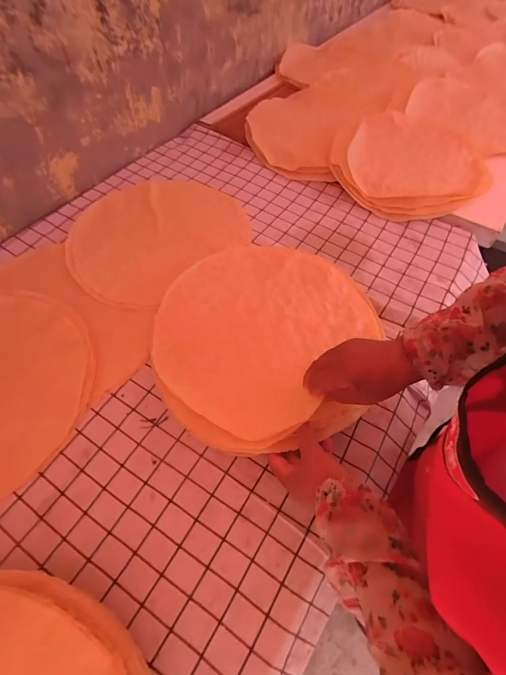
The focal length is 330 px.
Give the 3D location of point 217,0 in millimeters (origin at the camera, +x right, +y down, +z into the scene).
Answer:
(-95, -904, 892)

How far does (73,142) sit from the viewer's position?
0.747 meters

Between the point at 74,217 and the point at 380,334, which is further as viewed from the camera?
the point at 74,217

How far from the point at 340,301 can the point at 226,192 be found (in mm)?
417

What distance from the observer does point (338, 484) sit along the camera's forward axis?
0.333 metres

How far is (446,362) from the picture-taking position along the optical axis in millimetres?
357

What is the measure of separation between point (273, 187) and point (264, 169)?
76mm

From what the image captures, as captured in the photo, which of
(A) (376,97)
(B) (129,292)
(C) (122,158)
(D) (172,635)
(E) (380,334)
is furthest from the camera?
(A) (376,97)

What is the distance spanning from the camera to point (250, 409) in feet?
1.550

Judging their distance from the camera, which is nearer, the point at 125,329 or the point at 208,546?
the point at 208,546

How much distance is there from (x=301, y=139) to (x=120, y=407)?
31.31 inches

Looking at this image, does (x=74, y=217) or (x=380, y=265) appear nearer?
(x=380, y=265)

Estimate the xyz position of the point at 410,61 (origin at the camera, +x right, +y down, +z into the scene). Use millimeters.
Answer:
(515, -900, 1083)

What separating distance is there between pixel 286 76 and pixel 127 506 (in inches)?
50.63

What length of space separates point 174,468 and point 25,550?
0.194m

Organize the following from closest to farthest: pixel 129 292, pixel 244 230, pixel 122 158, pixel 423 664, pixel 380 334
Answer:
pixel 423 664 → pixel 380 334 → pixel 129 292 → pixel 244 230 → pixel 122 158

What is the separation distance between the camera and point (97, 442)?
47.5 centimetres

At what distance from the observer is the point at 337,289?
0.594m

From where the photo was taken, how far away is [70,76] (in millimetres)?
689

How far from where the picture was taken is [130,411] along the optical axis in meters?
0.498

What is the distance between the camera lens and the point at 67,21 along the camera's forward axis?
642 mm

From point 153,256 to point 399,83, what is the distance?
1083mm

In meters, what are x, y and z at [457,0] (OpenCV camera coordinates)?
(0.909, -1.493, 1.474)
